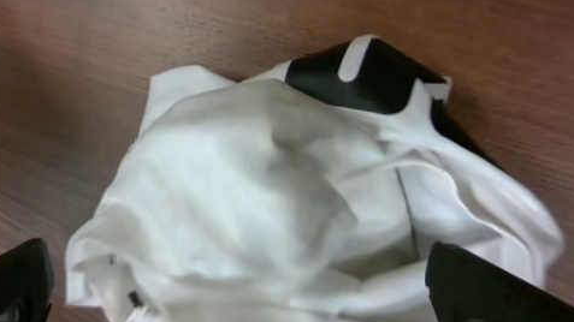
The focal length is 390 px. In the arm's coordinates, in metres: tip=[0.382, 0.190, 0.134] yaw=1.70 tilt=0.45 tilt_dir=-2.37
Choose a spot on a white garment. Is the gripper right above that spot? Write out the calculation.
White garment: pixel (284, 197)
Spot straight below the gripper: (316, 156)
Offset right in the picture ~ -0.005 m
Offset up in the picture ~ -0.005 m
Picture right, in the arm's axes = (cos(yaw), sin(yaw)) = (cos(1.70), sin(1.70)) = (-0.129, 0.992)
Picture up, in the arm's axes = (-sin(yaw), cos(yaw)) = (-0.992, -0.129)
Move = offset right * picture right + offset up * picture up = -0.005 * (-0.129, 0.992) + (-0.005) * (-0.992, -0.129) = (0.006, -0.004) m
Goal = tip + move = (0.382, 0.190) + (0.006, -0.004) = (0.388, 0.186) m
Length of the move = sqrt(0.006**2 + (-0.004)**2) = 0.007 m
Lined up (within 0.02 m)? 0.007 < 0.02, so yes
